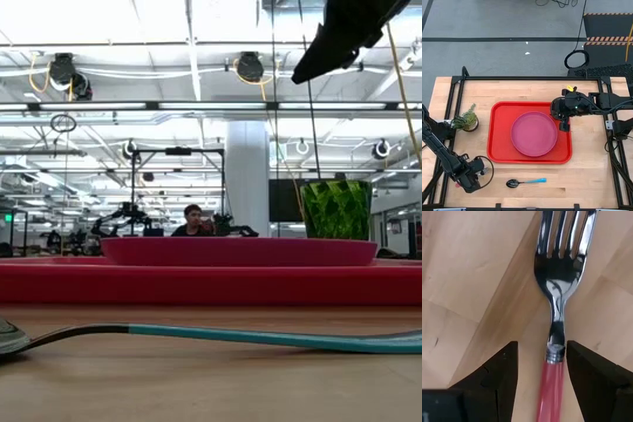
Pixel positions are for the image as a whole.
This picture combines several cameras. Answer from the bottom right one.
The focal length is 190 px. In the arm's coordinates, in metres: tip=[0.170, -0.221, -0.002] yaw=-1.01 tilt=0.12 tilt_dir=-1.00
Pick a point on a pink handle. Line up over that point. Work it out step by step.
Pink handle: at (550, 387)
Going straight down, the gripper lands at: (537, 344)
Gap right in the image ≈ 0.008 m
Gap up in the image ≈ -0.026 m
Image right, in the arm's axes = (cos(yaw), sin(yaw)) = (cos(-1.01), sin(-1.01)) = (0.532, -0.847)
Image up, in the arm's axes = (-sin(yaw), cos(yaw)) = (0.847, 0.532)
Move = gap right · image right + gap up · image up = 0.008 · (0.532, -0.847) + (-0.026) · (0.847, 0.532) = (-0.018, -0.021) m
Target = tip + move = (0.170, -0.221) + (-0.018, -0.021) = (0.152, -0.242) m
Length of the move = √((-0.018)² + (-0.021)²) = 0.028 m
Lined up to begin with (within 0.02 m)? 0.028 ≥ 0.02, so no
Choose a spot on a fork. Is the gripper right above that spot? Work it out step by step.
Fork: at (560, 276)
Going straight down, the gripper lands at: (537, 344)
Gap right in the image ≈ 0.010 m
Gap up in the image ≈ 0.042 m
Image right, in the arm's axes = (cos(yaw), sin(yaw)) = (cos(-1.01), sin(-1.01)) = (0.532, -0.847)
Image up, in the arm's axes = (-sin(yaw), cos(yaw)) = (0.847, 0.532)
Move = gap right · image right + gap up · image up = 0.010 · (0.532, -0.847) + 0.042 · (0.847, 0.532) = (0.041, 0.014) m
Target = tip + move = (0.170, -0.221) + (0.041, 0.014) = (0.211, -0.207) m
Length of the move = √(0.041² + 0.014²) = 0.043 m
Lined up (within 0.02 m)? 0.043 ≥ 0.02, so no
